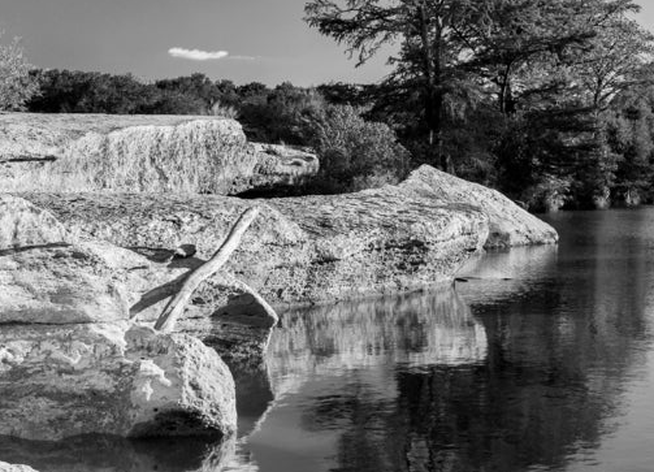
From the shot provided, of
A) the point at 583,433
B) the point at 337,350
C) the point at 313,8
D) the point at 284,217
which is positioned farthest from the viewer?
the point at 313,8

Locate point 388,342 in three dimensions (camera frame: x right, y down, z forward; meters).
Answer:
(1.24, 2.13, 16.40)

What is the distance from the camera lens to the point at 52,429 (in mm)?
10919

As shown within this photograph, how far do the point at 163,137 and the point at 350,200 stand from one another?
16.3 ft

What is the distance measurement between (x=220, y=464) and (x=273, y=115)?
105 feet

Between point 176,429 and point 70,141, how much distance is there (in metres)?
9.25

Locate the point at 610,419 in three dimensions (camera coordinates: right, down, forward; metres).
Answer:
(3.86, 2.50, 10.82)

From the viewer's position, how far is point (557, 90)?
55170 millimetres

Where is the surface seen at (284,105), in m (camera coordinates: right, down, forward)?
(-2.00, -6.38, 41.06)

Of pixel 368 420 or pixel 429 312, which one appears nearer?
pixel 368 420

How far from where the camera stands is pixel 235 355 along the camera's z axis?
15.5m

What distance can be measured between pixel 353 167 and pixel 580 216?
23826 millimetres

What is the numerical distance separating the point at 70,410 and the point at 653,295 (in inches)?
610

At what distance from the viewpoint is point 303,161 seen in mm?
23479

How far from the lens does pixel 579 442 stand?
32.6 ft

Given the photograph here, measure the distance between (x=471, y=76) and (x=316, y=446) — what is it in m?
40.5

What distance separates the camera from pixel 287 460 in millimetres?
9758

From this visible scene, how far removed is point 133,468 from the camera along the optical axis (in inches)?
383

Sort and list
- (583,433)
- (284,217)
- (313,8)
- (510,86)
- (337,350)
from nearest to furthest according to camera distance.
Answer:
1. (583,433)
2. (337,350)
3. (284,217)
4. (313,8)
5. (510,86)

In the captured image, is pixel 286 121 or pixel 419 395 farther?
pixel 286 121

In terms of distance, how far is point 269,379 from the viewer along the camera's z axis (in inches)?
548

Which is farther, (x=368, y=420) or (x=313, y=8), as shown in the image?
(x=313, y=8)

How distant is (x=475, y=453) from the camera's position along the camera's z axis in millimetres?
9727
